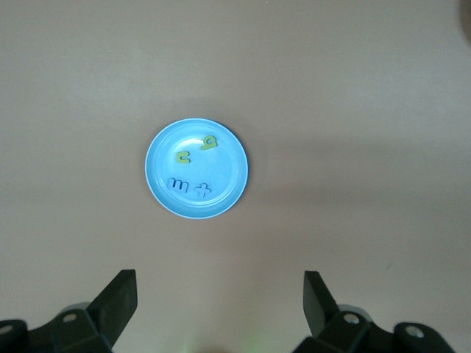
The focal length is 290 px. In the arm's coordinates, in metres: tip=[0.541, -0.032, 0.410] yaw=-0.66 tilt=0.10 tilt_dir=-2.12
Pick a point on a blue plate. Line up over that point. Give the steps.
Blue plate: pixel (196, 167)
Spot straight below the gripper: (230, 171)
Gap right in the picture ≈ -0.067 m
Gap up in the picture ≈ 0.010 m
Picture right, in the arm's axes = (cos(yaw), sin(yaw)) = (cos(-0.66), sin(-0.66)) = (0.790, -0.613)
Picture up, in the arm's axes = (-sin(yaw), cos(yaw)) = (0.613, 0.790)
Move = gap right · picture right + gap up · picture up = -0.067 · (0.790, -0.613) + 0.010 · (0.613, 0.790) = (-0.047, 0.049) m
Target = tip + move = (0.541, -0.032) + (-0.047, 0.049) = (0.494, 0.017) m
Length of the move = √((-0.047)² + 0.049²) = 0.068 m
Lined up to begin with (within 0.02 m)? 0.068 ≥ 0.02, so no
